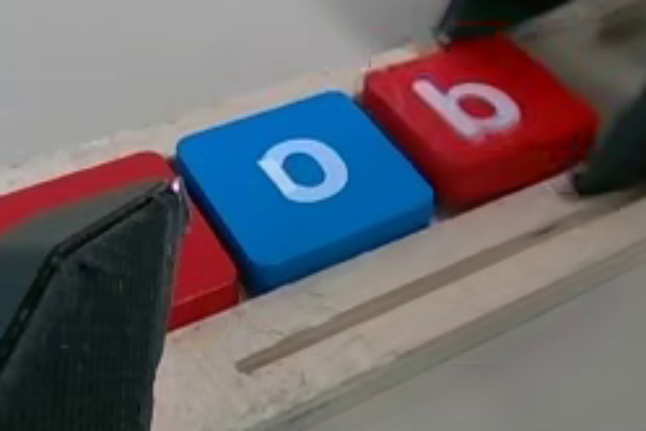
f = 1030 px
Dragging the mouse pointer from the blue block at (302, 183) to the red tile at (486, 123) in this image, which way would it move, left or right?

Right.

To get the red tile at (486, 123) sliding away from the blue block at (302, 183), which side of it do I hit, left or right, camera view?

Left.

